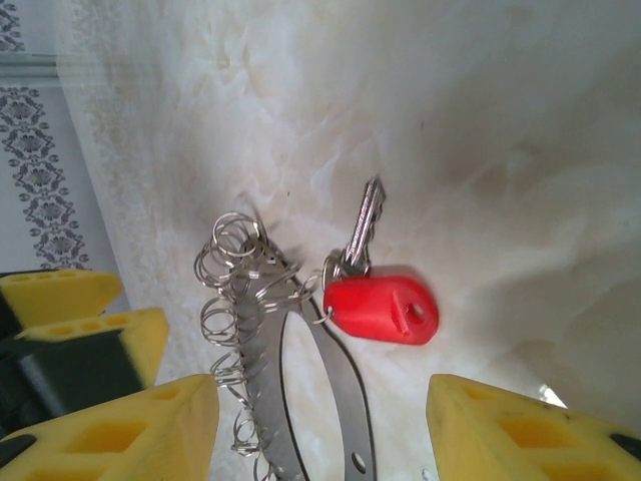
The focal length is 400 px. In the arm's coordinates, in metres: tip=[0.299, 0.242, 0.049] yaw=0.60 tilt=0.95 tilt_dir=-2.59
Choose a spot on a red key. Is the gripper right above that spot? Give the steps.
Red key: at (381, 309)
Spot straight below the gripper: (422, 340)
Offset right in the picture ~ -0.014 m
Offset up in the picture ~ 0.005 m
Picture right, in the arm's axes = (cos(yaw), sin(yaw)) = (cos(0.60), sin(0.60)) = (0.825, 0.565)
Picture up, in the arm's axes = (-sin(yaw), cos(yaw)) = (-0.565, 0.825)
Move = offset right * picture right + offset up * picture up = -0.014 * (0.825, 0.565) + 0.005 * (-0.565, 0.825) = (-0.014, -0.004) m
New position = tip + move = (0.299, 0.242) + (-0.014, -0.004) = (0.285, 0.238) m
Length of the move = sqrt((-0.014)**2 + (-0.004)**2) = 0.015 m
Lined up (within 0.02 m)? 0.015 < 0.02, so yes
